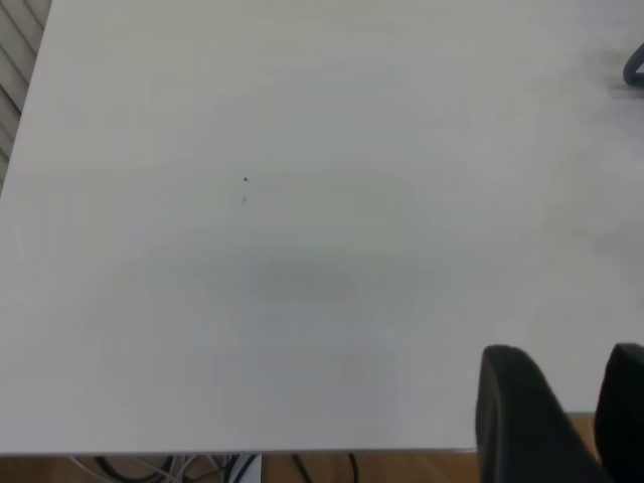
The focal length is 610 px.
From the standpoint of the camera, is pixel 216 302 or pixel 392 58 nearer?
pixel 216 302

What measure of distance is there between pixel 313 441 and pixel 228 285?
0.139m

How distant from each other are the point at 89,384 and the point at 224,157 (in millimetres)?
221

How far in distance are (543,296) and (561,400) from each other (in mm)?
82

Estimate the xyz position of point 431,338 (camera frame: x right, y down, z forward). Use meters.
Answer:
(0.078, 0.069, 0.471)

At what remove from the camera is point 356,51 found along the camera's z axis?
60.4 centimetres

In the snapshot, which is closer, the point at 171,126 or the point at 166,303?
the point at 166,303

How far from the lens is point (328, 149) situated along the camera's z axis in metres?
0.553

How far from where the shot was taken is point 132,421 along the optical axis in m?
0.449

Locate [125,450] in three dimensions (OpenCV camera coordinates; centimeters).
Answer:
(-14.4, 14.3, 44.0)

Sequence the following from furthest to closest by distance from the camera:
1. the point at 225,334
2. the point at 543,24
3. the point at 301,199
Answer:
the point at 543,24
the point at 301,199
the point at 225,334

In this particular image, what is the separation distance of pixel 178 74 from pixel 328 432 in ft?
1.197

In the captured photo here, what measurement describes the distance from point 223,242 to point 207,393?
12.6cm

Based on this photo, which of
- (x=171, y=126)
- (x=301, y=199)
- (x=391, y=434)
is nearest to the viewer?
(x=391, y=434)

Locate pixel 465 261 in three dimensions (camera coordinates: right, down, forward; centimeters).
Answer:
(11.1, 1.0, 50.0)

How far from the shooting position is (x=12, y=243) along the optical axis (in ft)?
1.694

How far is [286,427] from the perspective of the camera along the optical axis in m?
0.444

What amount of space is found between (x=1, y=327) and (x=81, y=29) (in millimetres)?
314

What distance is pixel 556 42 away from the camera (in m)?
0.605

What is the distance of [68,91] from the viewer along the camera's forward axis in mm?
588

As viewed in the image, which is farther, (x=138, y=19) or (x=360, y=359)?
(x=138, y=19)

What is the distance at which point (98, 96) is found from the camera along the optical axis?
58.5cm

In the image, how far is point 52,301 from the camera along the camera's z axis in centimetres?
49.2
